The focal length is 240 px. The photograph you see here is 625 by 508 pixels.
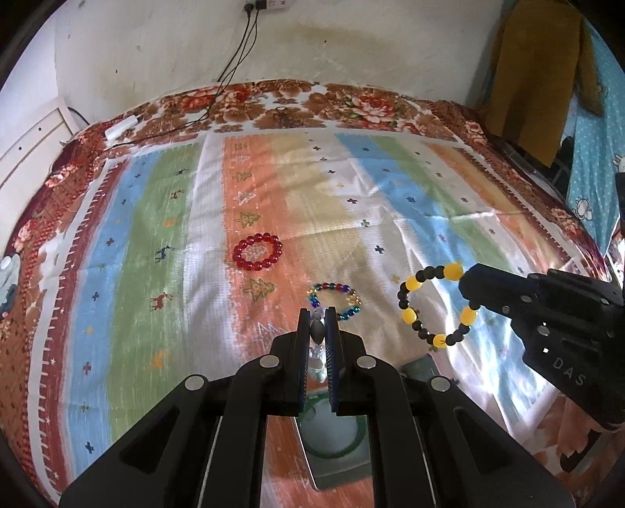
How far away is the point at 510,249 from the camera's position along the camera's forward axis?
41.9 centimetres

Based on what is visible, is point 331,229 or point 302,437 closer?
point 302,437

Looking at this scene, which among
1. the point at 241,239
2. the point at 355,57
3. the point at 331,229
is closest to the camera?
the point at 241,239

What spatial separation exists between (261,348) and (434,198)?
473 mm

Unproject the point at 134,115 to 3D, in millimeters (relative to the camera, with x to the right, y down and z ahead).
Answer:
(-707, -552, 605)

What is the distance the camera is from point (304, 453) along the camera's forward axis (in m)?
0.182

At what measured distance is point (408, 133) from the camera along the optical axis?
755mm

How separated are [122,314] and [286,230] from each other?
284 millimetres

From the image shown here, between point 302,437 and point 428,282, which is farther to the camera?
point 428,282

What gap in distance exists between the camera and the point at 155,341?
23.3 cm

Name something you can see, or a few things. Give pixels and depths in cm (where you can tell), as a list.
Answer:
- yellow-and-black bead bracelet [434, 302]
- red bead bracelet [256, 252]
- flowered bedspread [351, 102]: 77.3 cm
- white power strip [121, 127]
- multicoloured bead bracelet [336, 299]
- striped cloth [156, 234]: 33.8 cm

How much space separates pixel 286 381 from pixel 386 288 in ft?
0.909

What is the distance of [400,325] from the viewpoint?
0.960 ft

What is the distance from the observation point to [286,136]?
59.4 centimetres

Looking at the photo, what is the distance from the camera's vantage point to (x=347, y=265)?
1.137 feet

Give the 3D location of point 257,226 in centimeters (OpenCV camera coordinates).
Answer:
(-9.6, -5.1, 37.8)

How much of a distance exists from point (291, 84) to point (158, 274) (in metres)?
0.847

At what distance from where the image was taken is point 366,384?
0.071 metres
